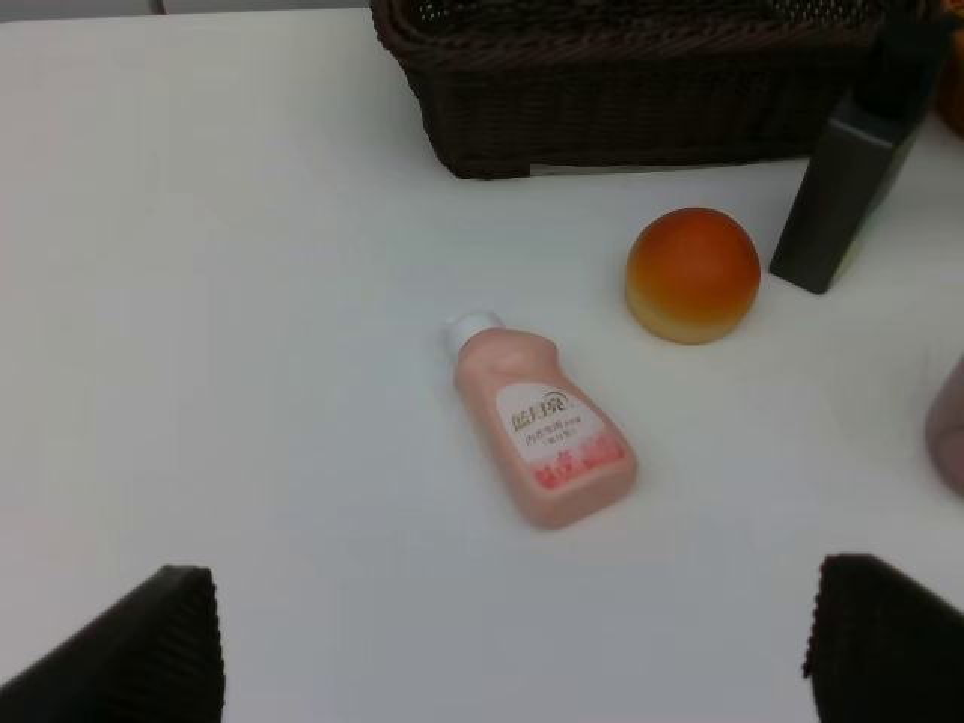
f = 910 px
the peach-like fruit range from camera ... 44.8 cm
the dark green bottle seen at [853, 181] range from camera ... 43.1 cm
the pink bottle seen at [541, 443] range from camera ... 40.5 cm
